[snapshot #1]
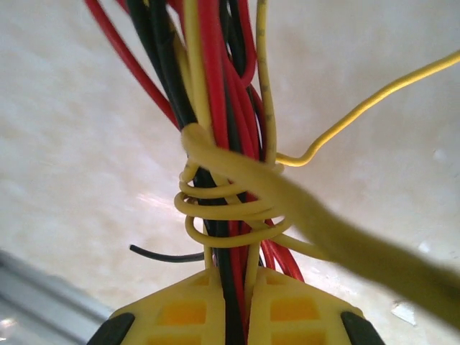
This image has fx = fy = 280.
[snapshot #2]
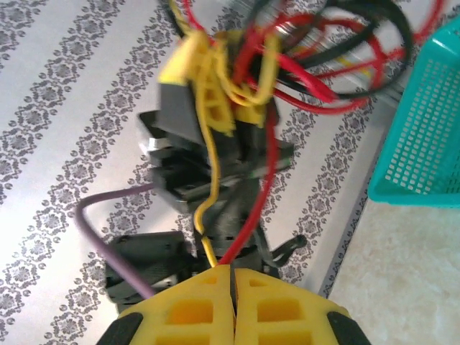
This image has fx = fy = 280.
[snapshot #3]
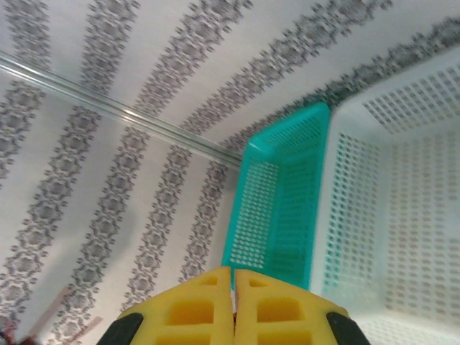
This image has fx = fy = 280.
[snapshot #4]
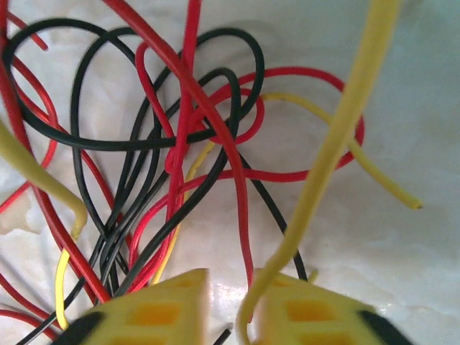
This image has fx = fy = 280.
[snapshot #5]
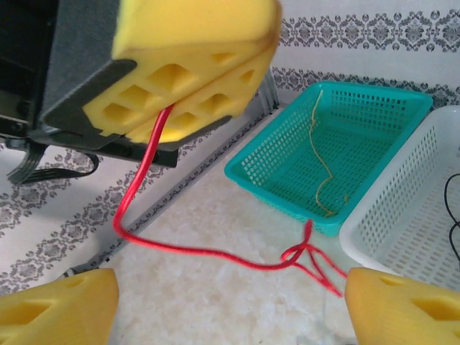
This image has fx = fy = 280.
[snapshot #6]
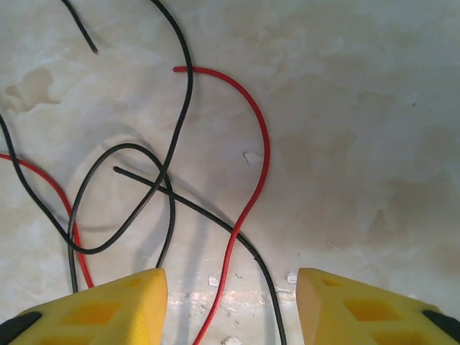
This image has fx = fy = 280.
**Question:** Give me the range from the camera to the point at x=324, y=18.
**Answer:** Estimated at 153 mm.

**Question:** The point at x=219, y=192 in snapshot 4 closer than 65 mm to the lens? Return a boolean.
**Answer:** false

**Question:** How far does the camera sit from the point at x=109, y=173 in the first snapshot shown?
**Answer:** Its depth is about 204 mm.

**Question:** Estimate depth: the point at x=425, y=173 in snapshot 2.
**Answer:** Looks like 483 mm.

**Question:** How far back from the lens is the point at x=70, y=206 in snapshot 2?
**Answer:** Around 606 mm.

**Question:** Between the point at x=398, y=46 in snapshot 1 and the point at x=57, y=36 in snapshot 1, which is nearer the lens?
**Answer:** Should be the point at x=398, y=46 in snapshot 1.

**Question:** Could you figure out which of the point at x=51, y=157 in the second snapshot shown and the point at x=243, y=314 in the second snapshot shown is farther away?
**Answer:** The point at x=51, y=157 in the second snapshot shown, I'd say.

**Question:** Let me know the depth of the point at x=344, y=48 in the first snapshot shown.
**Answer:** Roughly 161 mm.

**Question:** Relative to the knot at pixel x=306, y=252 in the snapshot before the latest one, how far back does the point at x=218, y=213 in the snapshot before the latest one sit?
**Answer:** 136 mm farther.

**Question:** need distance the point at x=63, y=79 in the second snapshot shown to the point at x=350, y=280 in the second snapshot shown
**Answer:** Estimated: 749 mm.

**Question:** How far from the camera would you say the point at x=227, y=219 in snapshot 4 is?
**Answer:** The camera is 128 mm from the point at x=227, y=219 in snapshot 4.

